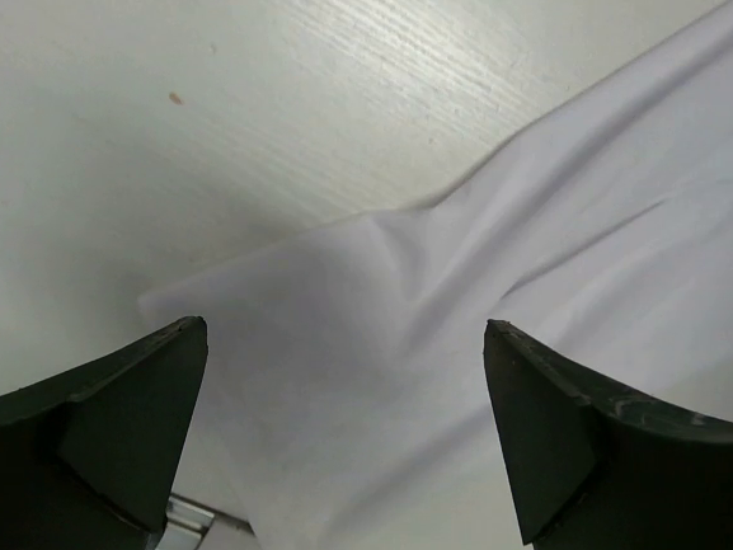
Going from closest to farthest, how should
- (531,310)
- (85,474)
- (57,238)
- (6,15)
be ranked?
1. (85,474)
2. (6,15)
3. (57,238)
4. (531,310)

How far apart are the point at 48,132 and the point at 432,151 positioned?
18.5 centimetres

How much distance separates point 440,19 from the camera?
234 mm

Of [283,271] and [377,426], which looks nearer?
[283,271]

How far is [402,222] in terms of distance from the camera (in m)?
0.262

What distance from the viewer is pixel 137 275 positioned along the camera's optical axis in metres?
0.256

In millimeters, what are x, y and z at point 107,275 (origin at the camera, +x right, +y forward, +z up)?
(-134, 254, 0)

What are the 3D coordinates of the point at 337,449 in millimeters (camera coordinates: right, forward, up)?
(-18, 300, -105)

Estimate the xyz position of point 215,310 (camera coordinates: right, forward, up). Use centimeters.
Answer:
(-8.1, 26.6, -1.9)

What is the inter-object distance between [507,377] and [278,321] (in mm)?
168

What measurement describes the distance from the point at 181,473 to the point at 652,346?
293 millimetres

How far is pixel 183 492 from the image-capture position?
11.76 inches

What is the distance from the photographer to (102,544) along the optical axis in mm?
93

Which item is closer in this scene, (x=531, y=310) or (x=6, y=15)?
(x=6, y=15)

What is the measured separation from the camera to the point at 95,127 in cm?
23.3

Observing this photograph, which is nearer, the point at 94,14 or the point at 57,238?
the point at 94,14

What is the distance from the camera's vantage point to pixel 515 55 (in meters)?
0.243

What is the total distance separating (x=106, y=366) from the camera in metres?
0.103

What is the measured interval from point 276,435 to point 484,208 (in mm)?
176

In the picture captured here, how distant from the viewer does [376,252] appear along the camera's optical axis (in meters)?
0.266

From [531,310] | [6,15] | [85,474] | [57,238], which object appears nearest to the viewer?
[85,474]

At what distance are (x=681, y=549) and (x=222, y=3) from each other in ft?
0.813

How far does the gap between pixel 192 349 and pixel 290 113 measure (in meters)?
0.142
